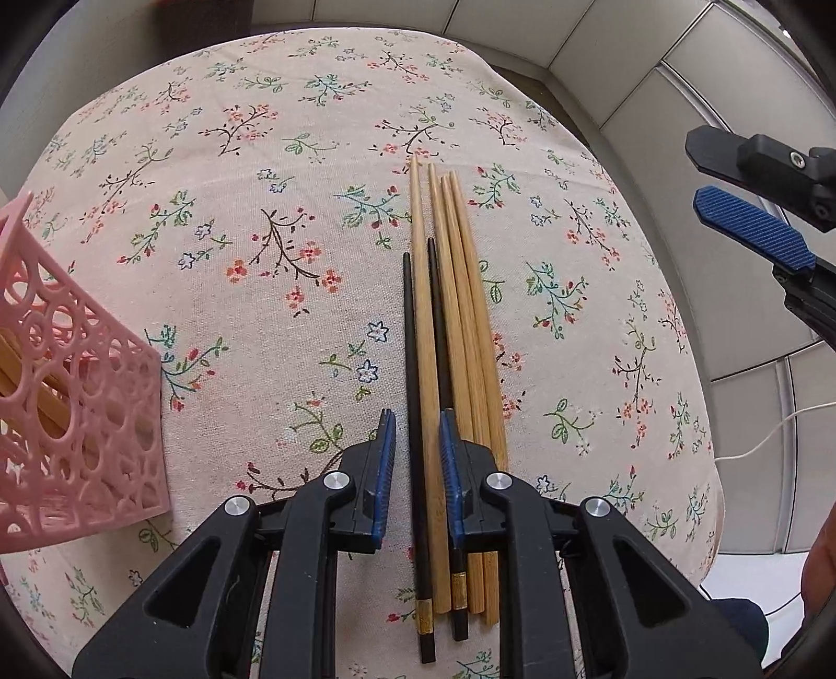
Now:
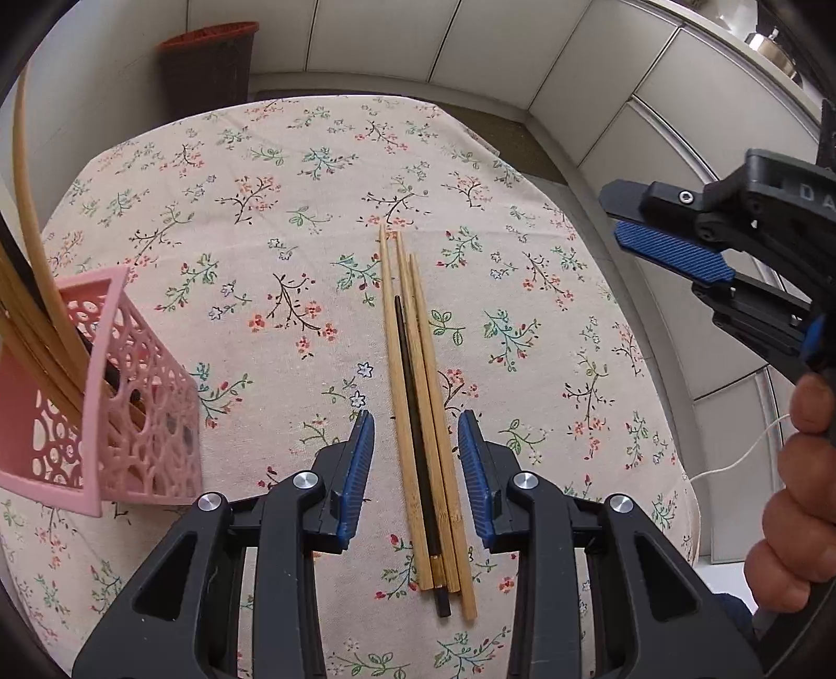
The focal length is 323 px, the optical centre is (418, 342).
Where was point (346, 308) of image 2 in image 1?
[354, 251]
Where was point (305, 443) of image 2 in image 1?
[297, 431]
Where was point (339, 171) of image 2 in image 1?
[349, 97]
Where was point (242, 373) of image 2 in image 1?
[216, 337]
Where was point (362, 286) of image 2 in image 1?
[375, 224]
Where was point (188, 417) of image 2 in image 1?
[145, 399]
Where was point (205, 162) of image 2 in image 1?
[191, 96]
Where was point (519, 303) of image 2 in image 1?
[564, 256]
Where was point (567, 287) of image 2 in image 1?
[612, 244]
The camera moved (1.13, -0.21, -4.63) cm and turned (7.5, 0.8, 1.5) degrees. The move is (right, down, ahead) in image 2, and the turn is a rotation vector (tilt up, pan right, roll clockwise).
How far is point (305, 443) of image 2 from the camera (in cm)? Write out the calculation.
In image 1: (297, 431)
Lens distortion: too large to triangulate
Estimated depth: about 15.7 cm
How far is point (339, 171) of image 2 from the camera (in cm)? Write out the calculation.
In image 1: (349, 97)
Lens distortion: too large to triangulate
Estimated depth: about 24.8 cm
